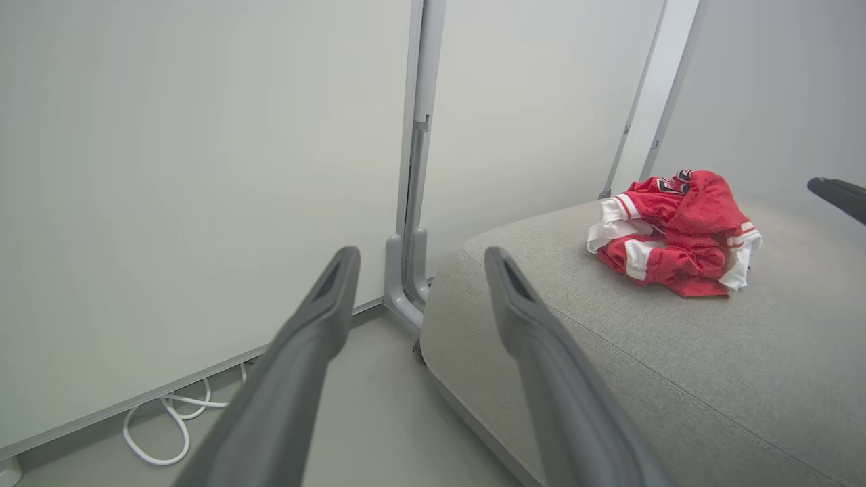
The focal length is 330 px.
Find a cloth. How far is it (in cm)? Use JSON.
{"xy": [674, 237], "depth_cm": 39.1}
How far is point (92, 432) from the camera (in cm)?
51.8
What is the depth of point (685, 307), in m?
0.373
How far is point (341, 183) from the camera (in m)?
0.622
